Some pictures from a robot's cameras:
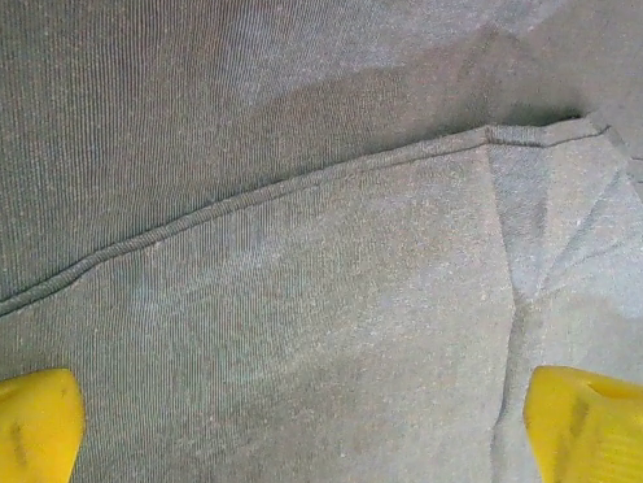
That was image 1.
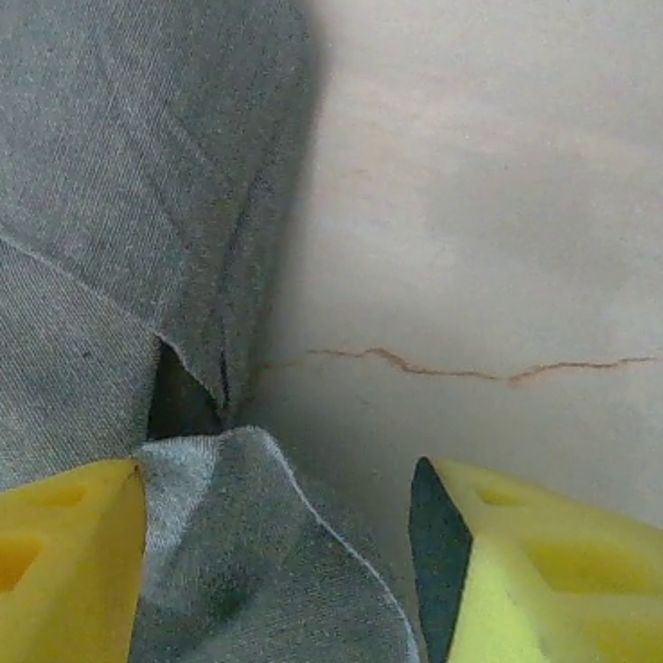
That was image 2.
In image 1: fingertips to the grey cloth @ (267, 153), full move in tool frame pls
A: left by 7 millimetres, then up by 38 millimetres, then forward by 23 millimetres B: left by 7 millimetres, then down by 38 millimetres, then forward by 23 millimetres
A

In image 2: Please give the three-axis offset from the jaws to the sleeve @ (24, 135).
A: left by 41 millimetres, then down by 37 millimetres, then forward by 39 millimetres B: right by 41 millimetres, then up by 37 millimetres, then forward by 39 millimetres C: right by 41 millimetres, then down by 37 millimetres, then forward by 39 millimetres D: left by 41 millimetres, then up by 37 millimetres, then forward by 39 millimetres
D

